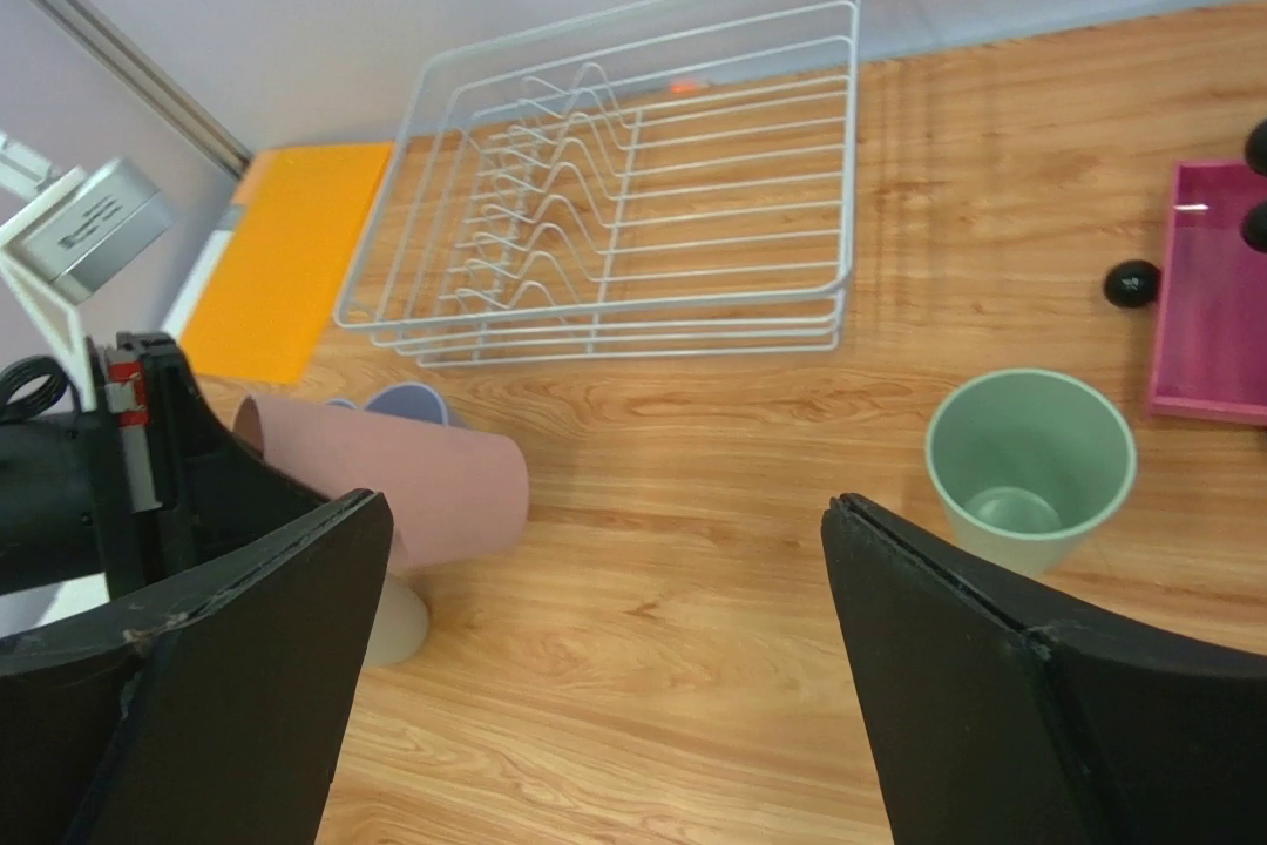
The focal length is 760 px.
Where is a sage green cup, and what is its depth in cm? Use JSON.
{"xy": [1028, 461], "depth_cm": 43.6}
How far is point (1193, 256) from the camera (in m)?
0.47
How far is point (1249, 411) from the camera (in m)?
0.40
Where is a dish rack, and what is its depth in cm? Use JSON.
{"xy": [636, 177], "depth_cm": 70.5}
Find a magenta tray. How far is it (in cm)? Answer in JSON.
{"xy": [1227, 325], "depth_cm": 44.6}
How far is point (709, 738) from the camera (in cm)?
47.5
